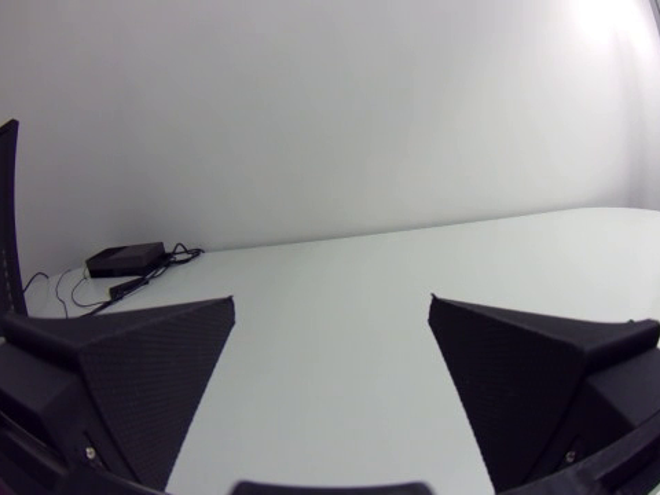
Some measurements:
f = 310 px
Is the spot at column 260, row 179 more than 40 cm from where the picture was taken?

Yes

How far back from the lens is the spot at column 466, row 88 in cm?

66.4

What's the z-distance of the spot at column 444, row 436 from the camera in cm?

22.9

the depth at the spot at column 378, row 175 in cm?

75.4

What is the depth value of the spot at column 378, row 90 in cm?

67.7

